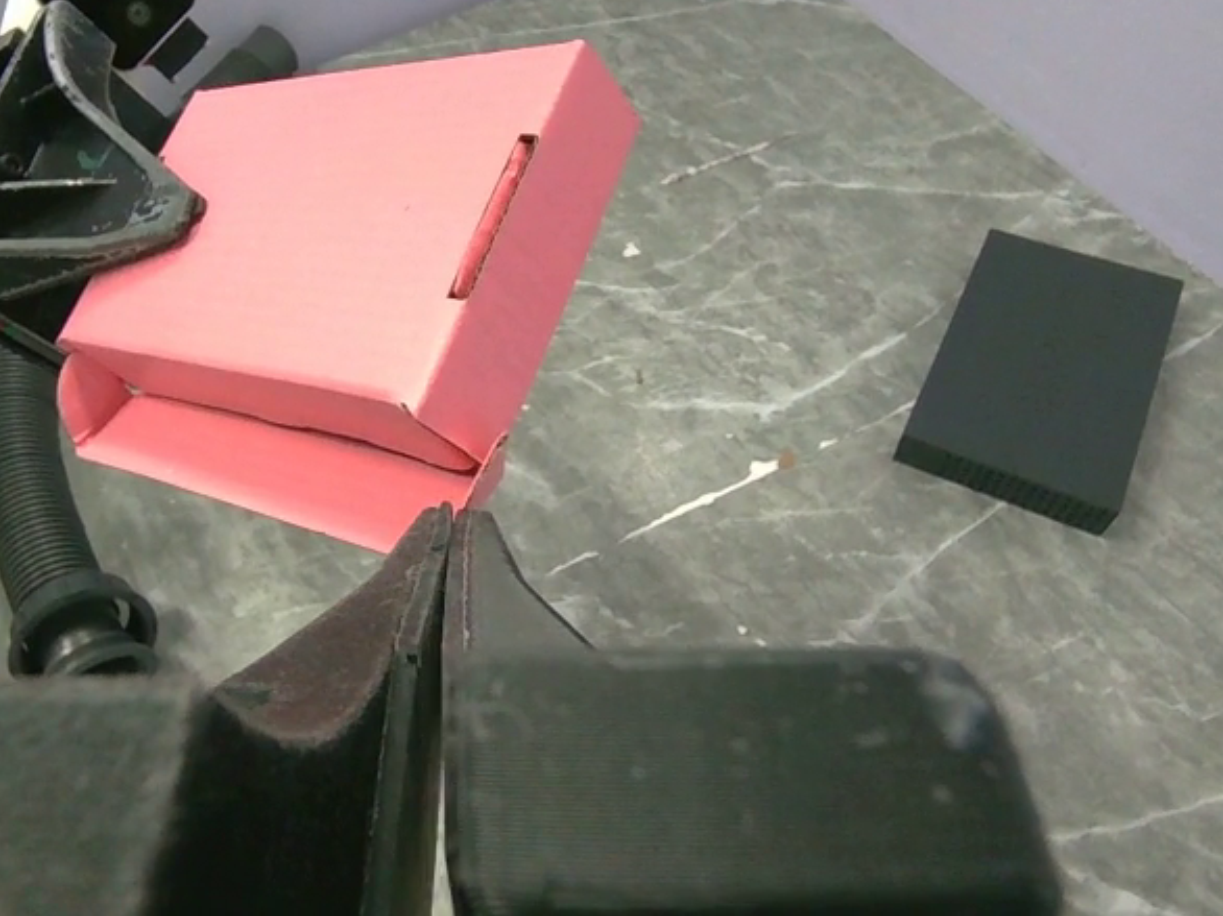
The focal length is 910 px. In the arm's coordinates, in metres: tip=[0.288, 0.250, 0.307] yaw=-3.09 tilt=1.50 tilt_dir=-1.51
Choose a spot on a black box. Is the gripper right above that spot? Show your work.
Black box: at (1025, 424)
Where the gripper would land: (575, 862)
Gap right in the picture ≈ 0.236 m
Gap up in the picture ≈ 0.187 m
Picture right, in the arm's axes = (cos(yaw), sin(yaw)) = (cos(-3.09), sin(-3.09)) = (-0.999, -0.052)
Picture up, in the arm's axes = (-sin(yaw), cos(yaw)) = (0.052, -0.999)
Move = gap right × picture right + gap up × picture up = 0.236 × (-0.999, -0.052) + 0.187 × (0.052, -0.999) = (-0.226, -0.199) m
Target = tip + move = (0.288, 0.250) + (-0.226, -0.199) = (0.062, 0.051) m
Length of the move = √((-0.226)² + (-0.199)²) = 0.301 m
Lined up (within 0.02 m)? 0.301 ≥ 0.02, so no
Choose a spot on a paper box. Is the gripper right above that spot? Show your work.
Paper box: at (301, 372)
Where the gripper would land: (575, 862)
Gap right in the picture ≈ -0.029 m
Gap up in the picture ≈ 0.034 m
Picture right, in the arm's axes = (cos(yaw), sin(yaw)) = (cos(-3.09), sin(-3.09)) = (-0.999, -0.052)
Picture up, in the arm's axes = (-sin(yaw), cos(yaw)) = (0.052, -0.999)
Move = gap right × picture right + gap up × picture up = -0.029 × (-0.999, -0.052) + 0.034 × (0.052, -0.999) = (0.031, -0.032) m
Target = tip + move = (0.288, 0.250) + (0.031, -0.032) = (0.319, 0.218) m
Length of the move = √(0.031² + (-0.032)²) = 0.045 m
Lined up (within 0.02 m)? 0.045 ≥ 0.02, so no
